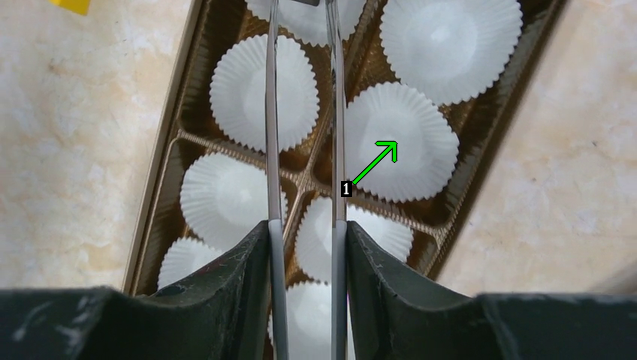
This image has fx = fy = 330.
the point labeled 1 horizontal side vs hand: right
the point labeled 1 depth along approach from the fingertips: 10.0 cm
